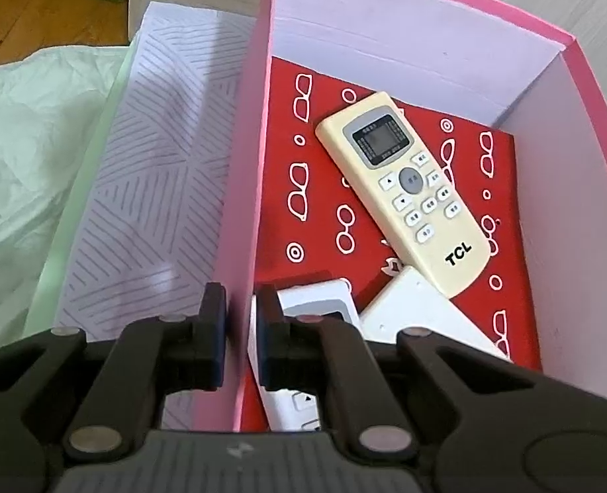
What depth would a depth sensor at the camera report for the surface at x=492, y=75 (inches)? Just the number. 11.9
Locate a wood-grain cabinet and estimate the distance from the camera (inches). No wood-grain cabinet in view.
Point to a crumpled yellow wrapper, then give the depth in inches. No crumpled yellow wrapper in this image.
